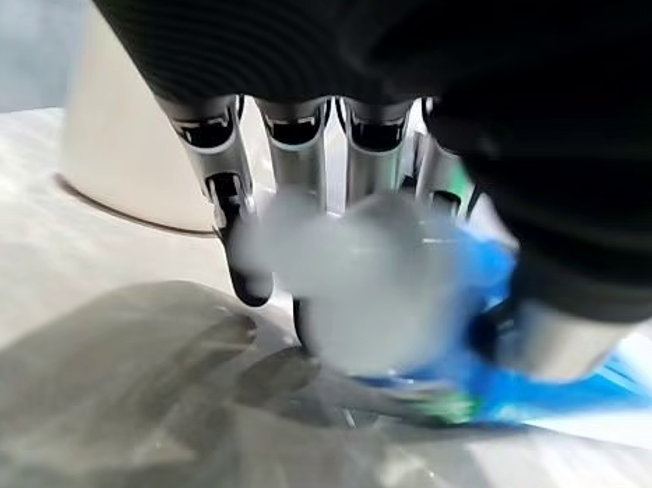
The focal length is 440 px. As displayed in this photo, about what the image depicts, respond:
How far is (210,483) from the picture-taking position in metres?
0.136

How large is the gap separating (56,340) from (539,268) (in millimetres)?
172

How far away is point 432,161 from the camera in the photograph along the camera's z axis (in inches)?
5.82

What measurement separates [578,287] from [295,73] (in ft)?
0.221

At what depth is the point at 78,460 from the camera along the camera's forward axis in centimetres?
13.0

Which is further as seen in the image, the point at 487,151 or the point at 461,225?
the point at 461,225

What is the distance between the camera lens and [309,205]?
0.500 ft

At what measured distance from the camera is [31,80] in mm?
468

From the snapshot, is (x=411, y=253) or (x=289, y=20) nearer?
(x=289, y=20)

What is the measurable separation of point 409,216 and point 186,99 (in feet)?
0.218

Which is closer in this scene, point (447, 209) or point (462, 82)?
point (462, 82)

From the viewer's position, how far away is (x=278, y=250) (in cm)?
14.1

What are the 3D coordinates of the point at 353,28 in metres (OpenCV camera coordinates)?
(0.004, -0.031, 0.065)

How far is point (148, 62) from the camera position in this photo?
8.8 centimetres

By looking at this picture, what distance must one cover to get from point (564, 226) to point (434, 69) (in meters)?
0.033

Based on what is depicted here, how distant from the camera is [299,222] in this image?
145mm

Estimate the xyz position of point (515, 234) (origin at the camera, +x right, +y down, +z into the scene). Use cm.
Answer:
(3.4, -0.2, 7.8)
